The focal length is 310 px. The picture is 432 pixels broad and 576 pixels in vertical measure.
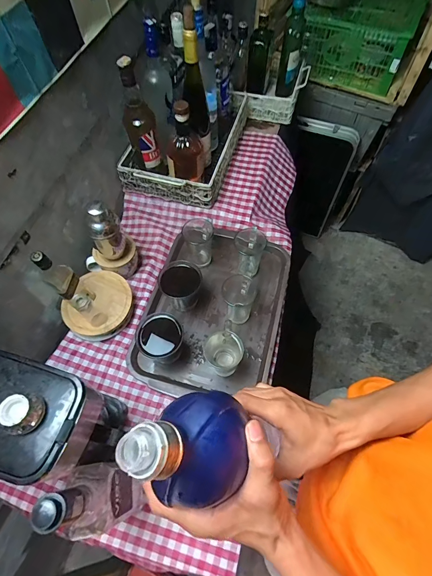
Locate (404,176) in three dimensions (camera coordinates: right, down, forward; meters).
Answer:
(0.761, -0.449, 1.252)

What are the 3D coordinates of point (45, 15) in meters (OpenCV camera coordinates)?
(-0.278, -0.443, 0.504)

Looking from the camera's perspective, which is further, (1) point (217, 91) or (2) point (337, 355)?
(2) point (337, 355)

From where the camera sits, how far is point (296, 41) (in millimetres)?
888

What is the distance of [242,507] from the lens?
245 mm

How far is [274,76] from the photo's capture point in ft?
3.447

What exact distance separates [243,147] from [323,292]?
82.7cm

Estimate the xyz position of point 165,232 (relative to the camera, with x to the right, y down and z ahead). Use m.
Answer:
(-0.132, -0.146, 0.810)

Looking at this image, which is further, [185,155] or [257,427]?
[185,155]

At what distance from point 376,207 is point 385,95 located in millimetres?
512

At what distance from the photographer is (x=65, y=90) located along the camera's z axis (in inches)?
22.81

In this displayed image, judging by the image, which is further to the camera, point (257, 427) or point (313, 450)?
point (313, 450)

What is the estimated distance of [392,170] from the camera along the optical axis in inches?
48.81

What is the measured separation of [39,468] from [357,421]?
14.61 inches

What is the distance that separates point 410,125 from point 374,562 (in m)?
1.262

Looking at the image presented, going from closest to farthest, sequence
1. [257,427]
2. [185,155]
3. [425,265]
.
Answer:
[257,427] → [185,155] → [425,265]

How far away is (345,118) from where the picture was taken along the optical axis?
115.7cm

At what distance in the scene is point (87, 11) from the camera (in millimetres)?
584

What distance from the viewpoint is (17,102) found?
0.484 meters

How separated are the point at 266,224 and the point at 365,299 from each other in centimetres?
88.5

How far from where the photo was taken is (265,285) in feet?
2.431

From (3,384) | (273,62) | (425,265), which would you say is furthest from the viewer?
(425,265)

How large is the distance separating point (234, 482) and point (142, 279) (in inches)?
22.79
